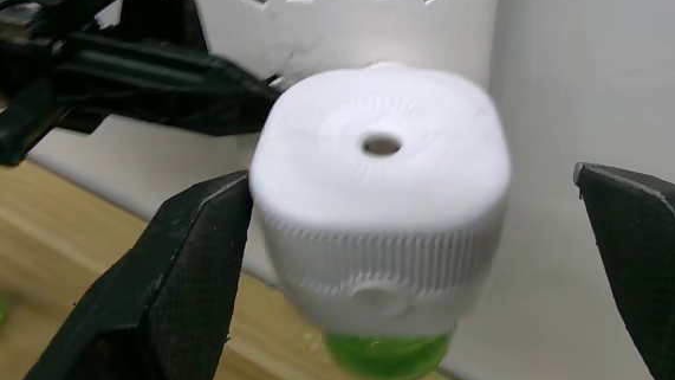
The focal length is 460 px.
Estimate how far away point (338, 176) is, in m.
0.093
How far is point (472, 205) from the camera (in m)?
0.087
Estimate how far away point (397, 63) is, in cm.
14.1
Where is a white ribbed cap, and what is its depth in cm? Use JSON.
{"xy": [380, 173], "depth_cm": 9.3}
